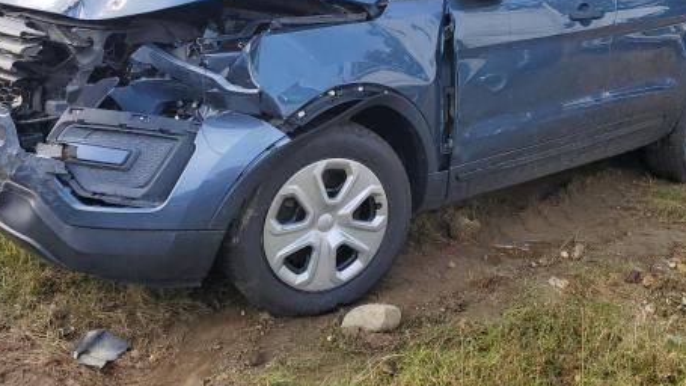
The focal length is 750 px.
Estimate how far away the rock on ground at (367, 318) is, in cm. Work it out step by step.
Edges: (342, 318), (402, 318)
Real span ≈ 22.0 cm
Span in pixels = 402 - 342 = 60 px
Depth = focal length · real span / span in pixels = 750 · 22.0 / 60 = 275.0 cm
